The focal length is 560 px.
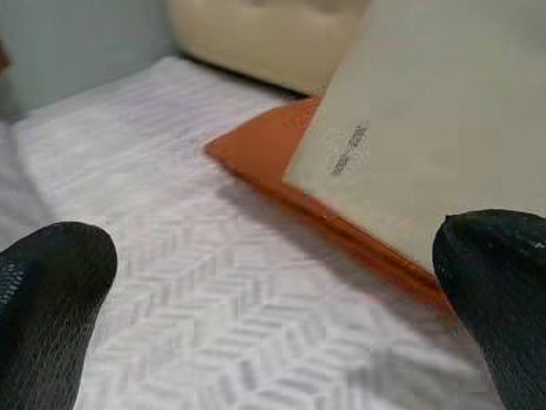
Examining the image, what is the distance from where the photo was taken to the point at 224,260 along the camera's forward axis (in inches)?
23.58

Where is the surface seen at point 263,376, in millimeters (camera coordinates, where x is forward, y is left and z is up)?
(466, 8, -143)

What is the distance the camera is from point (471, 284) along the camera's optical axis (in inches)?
3.66

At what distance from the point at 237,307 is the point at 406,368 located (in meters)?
0.164

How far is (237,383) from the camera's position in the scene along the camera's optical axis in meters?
0.464

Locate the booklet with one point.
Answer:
(498, 70)

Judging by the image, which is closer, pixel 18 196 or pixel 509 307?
pixel 509 307

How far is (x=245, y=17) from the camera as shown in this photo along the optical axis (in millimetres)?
899

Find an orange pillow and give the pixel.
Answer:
[279, 172]

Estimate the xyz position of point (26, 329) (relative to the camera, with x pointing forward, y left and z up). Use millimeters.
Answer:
(66, 30, -15)

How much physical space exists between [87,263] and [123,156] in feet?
2.504

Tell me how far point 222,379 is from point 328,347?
0.095m

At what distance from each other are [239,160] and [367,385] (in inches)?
11.18

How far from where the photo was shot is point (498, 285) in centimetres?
8.4

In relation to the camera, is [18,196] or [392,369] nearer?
[392,369]

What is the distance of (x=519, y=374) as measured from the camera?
0.264ft

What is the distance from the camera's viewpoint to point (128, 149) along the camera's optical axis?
84.0 centimetres

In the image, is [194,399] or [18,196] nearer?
[194,399]

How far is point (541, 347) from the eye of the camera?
2.95 inches
